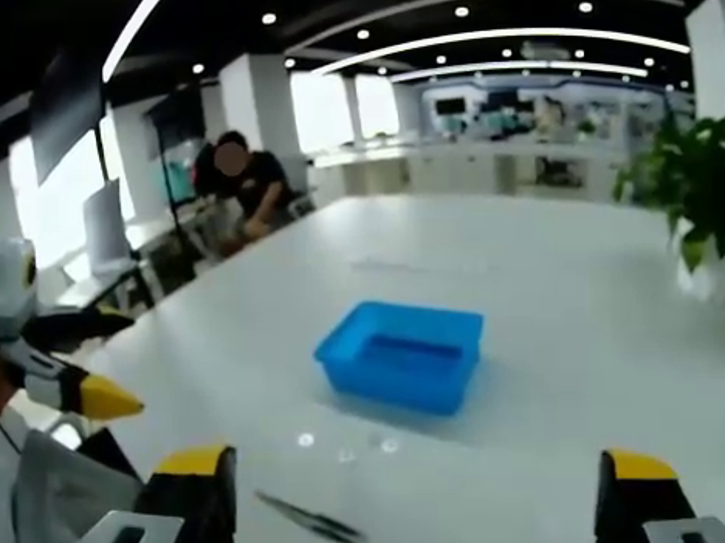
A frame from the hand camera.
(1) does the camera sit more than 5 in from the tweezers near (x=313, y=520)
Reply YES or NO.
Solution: YES
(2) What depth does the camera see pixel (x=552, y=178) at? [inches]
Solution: 161.1 in
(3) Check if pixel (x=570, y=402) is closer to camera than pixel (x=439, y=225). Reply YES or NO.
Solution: YES
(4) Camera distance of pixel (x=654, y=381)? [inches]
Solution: 9.7 in
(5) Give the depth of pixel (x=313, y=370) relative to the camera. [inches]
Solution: 16.3 in
